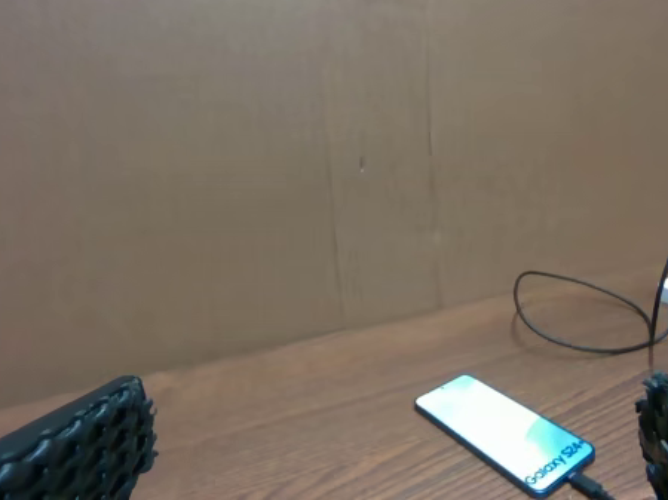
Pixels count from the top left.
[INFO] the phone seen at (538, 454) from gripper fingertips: 36cm.
